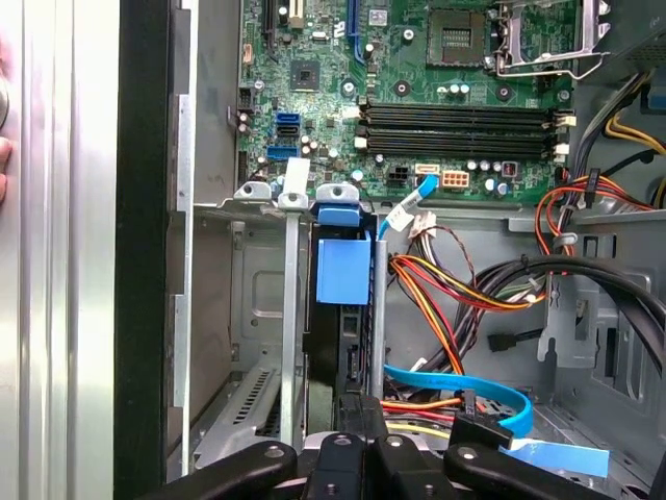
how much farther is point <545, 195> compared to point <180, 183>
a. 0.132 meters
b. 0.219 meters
a. 0.132 meters
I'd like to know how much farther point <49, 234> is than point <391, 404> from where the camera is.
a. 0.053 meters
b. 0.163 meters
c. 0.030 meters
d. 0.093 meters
b. 0.163 meters
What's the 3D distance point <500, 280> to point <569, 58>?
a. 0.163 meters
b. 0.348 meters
a. 0.163 meters
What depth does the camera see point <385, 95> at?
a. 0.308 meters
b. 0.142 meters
a. 0.308 meters
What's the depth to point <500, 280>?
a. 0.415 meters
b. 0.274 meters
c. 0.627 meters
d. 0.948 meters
b. 0.274 meters
